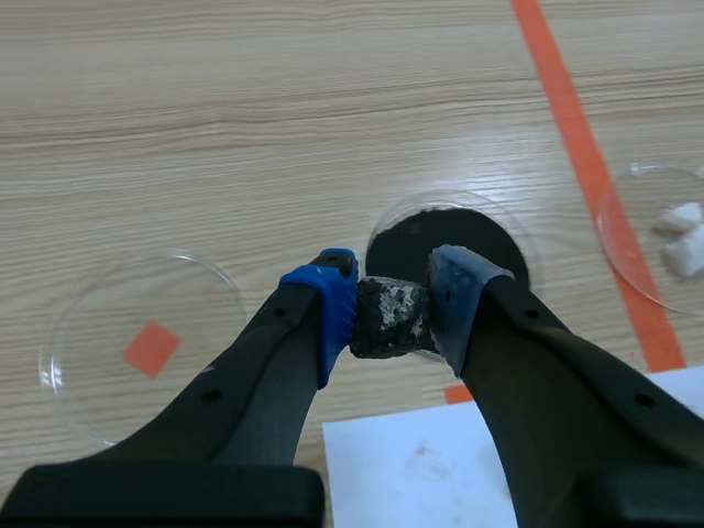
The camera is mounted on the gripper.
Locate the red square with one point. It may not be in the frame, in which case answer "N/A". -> x=132, y=351
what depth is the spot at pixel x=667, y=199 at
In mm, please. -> Approximately 246 mm.
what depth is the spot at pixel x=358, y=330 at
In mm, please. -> Approximately 137 mm.
